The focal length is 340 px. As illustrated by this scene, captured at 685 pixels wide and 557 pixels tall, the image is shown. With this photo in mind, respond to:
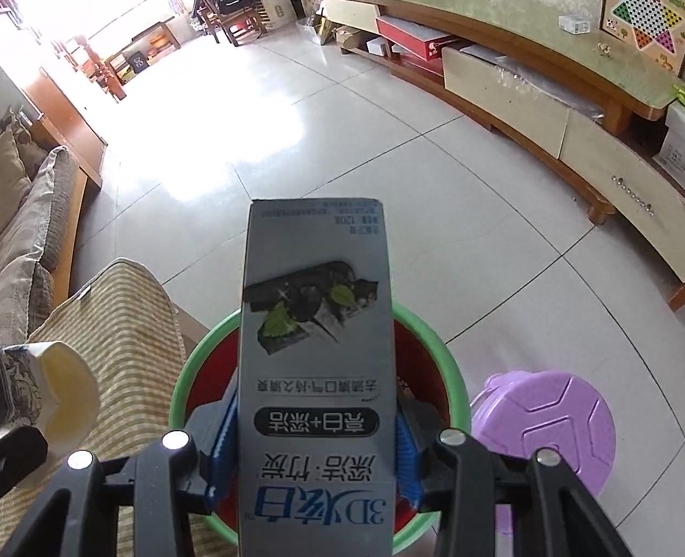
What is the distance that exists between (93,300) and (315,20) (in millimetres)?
2107

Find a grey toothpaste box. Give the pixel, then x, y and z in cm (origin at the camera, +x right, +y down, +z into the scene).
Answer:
(317, 384), at (-0.7, 3.1, 9.3)

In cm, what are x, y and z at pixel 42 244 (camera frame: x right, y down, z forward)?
(-101.7, -12.9, 79.9)

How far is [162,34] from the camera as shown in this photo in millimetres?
2923

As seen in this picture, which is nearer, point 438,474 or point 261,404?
point 438,474

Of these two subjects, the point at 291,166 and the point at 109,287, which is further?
the point at 291,166

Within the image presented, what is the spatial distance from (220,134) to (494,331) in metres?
1.365

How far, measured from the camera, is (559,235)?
72.7cm

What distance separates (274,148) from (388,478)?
125.4 centimetres

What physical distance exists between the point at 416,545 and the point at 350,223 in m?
0.651

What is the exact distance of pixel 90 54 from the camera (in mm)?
2016

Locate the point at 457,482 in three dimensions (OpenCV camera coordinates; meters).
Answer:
(0.027, 0.045, 0.061)

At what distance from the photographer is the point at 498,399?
39.0 cm

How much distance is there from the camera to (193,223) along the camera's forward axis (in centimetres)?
107.1

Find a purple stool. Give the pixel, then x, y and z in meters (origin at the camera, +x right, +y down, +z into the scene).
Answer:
(556, 433), at (0.292, 0.201, 0.345)

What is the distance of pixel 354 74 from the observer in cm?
136.7

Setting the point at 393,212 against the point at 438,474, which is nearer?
the point at 438,474

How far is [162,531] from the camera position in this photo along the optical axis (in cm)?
4.3

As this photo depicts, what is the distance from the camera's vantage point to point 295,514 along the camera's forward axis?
0.078 metres
